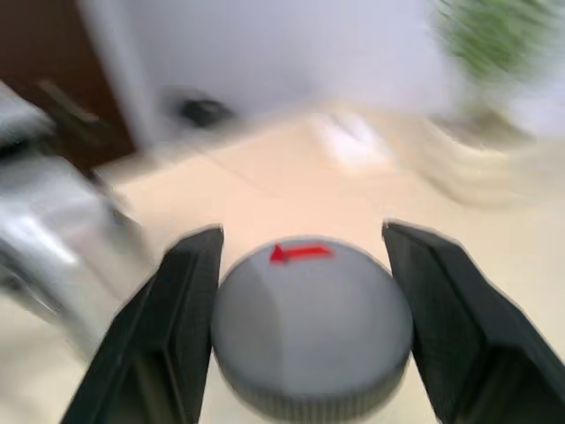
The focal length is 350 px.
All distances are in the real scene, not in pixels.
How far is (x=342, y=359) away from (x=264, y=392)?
16 millimetres

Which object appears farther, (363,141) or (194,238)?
(363,141)

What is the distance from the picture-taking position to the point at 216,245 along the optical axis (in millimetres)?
90

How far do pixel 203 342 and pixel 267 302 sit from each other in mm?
16

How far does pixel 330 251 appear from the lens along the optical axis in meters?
0.091

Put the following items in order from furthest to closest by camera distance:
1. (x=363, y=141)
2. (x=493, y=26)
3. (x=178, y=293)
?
(x=363, y=141), (x=493, y=26), (x=178, y=293)

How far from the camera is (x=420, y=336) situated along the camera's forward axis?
0.247 feet

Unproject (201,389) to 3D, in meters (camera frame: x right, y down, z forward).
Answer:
(-0.015, 0.038, 0.073)

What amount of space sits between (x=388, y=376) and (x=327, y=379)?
13mm

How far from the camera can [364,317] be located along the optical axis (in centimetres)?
7.5

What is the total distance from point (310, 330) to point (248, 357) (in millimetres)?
14

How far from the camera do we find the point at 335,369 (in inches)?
2.61

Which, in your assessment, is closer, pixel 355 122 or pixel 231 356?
pixel 231 356

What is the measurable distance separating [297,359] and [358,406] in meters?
0.014

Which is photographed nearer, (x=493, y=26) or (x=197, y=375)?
(x=197, y=375)

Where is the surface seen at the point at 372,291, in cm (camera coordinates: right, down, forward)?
(2.3, 2.0, 8.1)

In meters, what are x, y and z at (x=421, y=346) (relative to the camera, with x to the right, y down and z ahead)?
(0.032, 0.030, 0.075)

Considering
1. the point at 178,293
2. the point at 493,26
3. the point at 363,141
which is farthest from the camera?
the point at 363,141

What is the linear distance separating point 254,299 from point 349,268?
2.4 centimetres

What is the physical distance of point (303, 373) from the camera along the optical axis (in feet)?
0.217

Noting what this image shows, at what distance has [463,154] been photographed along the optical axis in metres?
0.423

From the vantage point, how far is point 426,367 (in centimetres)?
7.2

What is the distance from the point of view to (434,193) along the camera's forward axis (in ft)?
1.532
